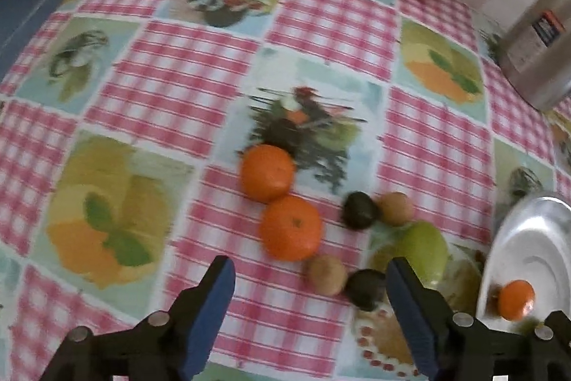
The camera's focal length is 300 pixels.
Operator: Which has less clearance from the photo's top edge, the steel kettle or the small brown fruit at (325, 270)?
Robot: The steel kettle.
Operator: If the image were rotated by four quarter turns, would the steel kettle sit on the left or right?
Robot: Right.
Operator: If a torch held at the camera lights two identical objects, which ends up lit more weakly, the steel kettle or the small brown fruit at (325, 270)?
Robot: The steel kettle.
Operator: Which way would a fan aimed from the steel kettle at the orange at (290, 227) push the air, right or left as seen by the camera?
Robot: Left.
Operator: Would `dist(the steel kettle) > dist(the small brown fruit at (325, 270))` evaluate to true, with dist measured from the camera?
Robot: Yes.
